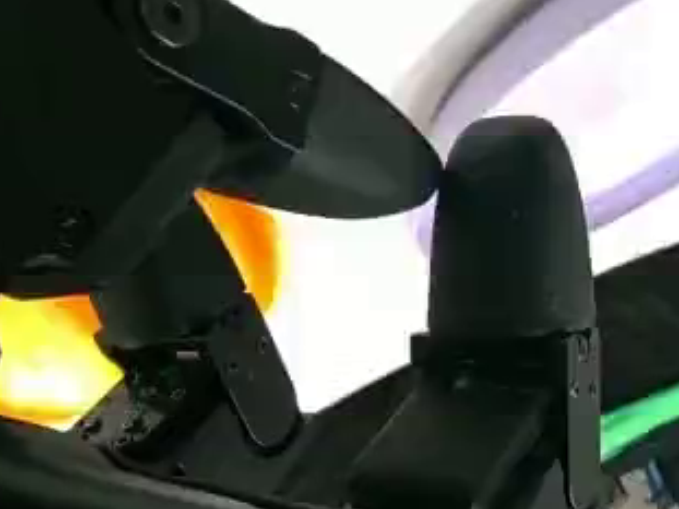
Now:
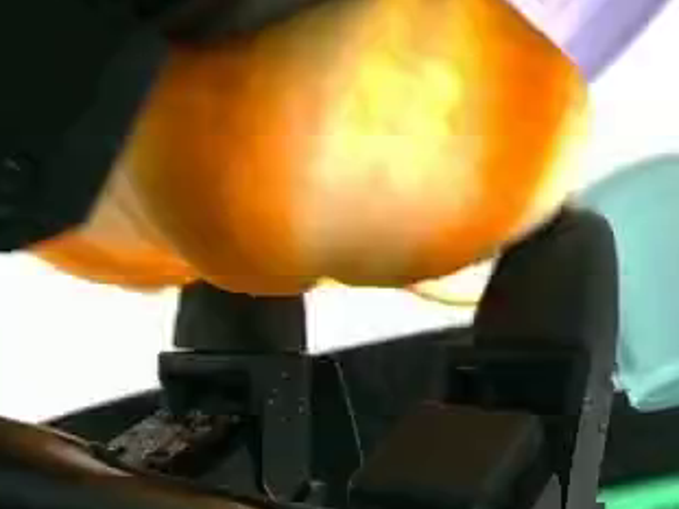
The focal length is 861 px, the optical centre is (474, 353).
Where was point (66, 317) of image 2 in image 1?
[376, 326]
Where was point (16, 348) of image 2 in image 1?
[336, 354]
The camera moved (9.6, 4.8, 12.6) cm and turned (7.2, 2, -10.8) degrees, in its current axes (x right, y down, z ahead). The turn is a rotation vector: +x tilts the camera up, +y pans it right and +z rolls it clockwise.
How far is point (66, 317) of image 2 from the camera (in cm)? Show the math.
Same point in image 1: (376, 326)
Lens distortion: small
Corrected for the turn = (376, 326) rotated by (-7.2, -2, 10.8) degrees = (342, 413)
Shift in x = 342 - 66 = 276 px
Pixels from centre = 342 - 474 = -132 px
Depth = (focal length * move right - pixels from centre * move ahead) / shift = (861 * 9.6 - (-132) * 12.6) / 276 = (8265.6 - (-1663.2)) / 276 = 9928.8 / 276 = 36.0 cm
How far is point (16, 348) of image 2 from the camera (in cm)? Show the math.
Same point in image 1: (336, 354)
Lens distortion: small
Corrected for the turn = (336, 354) rotated by (-7.2, -2, 10.8) degrees = (296, 433)
Shift in x = 296 - 16 = 280 px
Pixels from centre = 296 - 474 = -178 px
Depth = (focal length * move right - pixels from centre * move ahead) / shift = (861 * 9.6 - (-178) * 12.6) / 280 = (8265.6 - (-2242.8)) / 280 = 10508.4 / 280 = 37.5 cm
